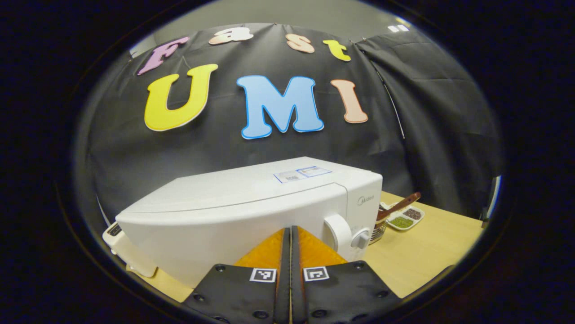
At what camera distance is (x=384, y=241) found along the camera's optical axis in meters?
0.298

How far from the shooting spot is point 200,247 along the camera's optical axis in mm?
118

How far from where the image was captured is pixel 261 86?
1.720ft

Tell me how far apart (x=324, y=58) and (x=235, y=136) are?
776 millimetres

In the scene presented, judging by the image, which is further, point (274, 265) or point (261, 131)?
point (261, 131)

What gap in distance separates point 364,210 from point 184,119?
2.014 ft

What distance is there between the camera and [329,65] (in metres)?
0.653

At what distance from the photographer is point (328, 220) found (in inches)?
5.91

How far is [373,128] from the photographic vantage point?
2.384 feet

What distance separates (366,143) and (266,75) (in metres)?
0.642

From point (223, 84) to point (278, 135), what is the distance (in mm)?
350

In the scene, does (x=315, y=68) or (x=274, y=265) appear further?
(x=315, y=68)

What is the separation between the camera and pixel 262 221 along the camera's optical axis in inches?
5.22

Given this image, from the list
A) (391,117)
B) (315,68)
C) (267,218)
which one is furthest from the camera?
(391,117)

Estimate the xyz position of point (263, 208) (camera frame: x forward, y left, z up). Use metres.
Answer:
(0.138, 0.025, -0.050)

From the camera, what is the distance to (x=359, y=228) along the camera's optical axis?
7.31 inches

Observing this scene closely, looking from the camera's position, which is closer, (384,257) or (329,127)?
(384,257)

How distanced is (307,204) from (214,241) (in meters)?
0.116

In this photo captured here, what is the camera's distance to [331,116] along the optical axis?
63.6 centimetres

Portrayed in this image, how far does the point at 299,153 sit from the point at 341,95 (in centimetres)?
45.1

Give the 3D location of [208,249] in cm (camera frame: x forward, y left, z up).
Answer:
(12.1, 9.4, -11.4)

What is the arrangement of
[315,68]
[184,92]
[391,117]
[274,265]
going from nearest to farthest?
[274,265]
[184,92]
[315,68]
[391,117]

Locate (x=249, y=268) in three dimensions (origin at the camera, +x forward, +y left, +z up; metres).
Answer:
(0.065, 0.024, -0.074)
